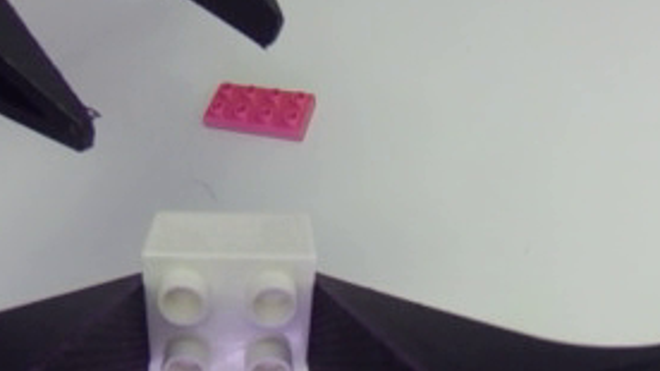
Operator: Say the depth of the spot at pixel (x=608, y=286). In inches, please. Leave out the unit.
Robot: 9.9
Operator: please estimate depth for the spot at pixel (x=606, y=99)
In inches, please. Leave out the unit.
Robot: 12.6
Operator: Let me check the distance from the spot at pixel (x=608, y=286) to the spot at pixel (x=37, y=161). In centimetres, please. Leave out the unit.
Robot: 35.4
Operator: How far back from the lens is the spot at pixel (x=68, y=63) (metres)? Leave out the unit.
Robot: 0.385
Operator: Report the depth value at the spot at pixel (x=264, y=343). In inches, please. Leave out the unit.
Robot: 4.0
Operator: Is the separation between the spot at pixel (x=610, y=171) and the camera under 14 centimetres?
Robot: No.
